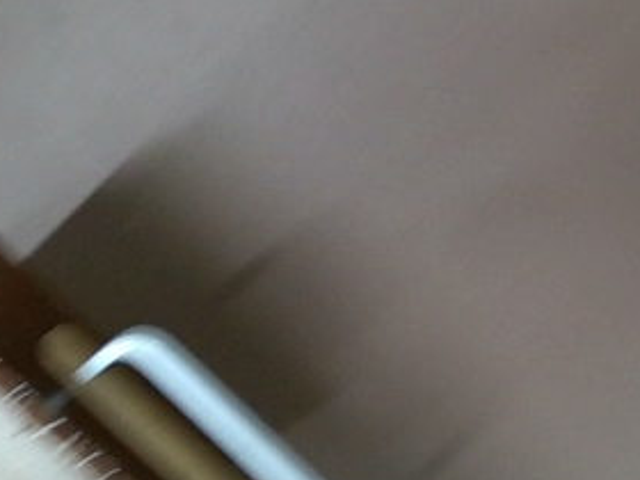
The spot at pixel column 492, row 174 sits 0.498 metres from the camera.
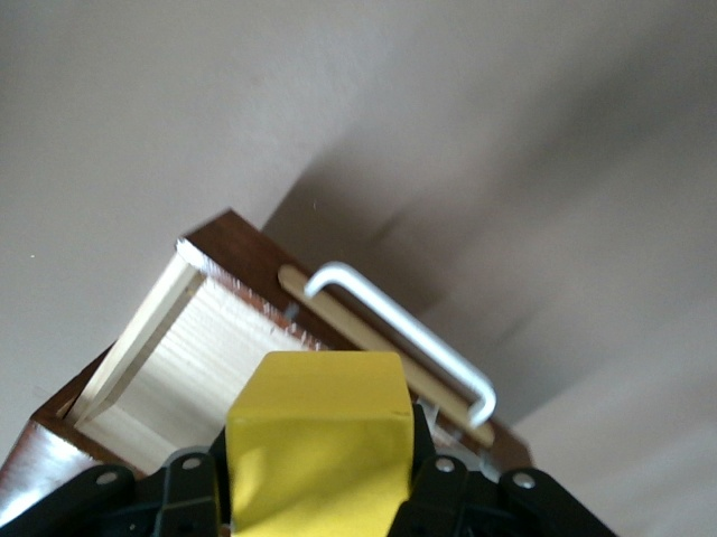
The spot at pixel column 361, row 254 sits 0.438 metres from the camera.
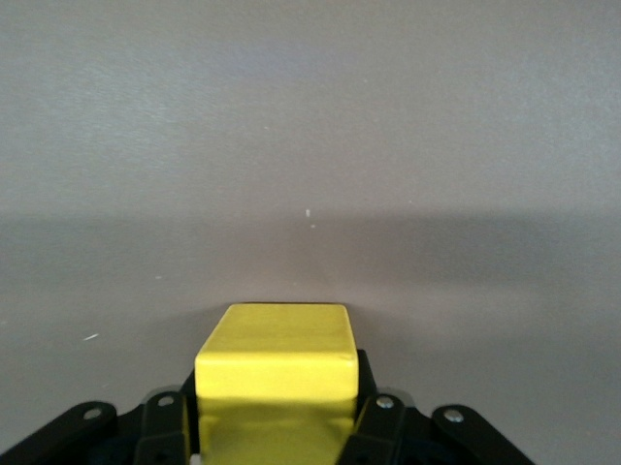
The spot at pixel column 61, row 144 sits 0.157 metres from the camera.
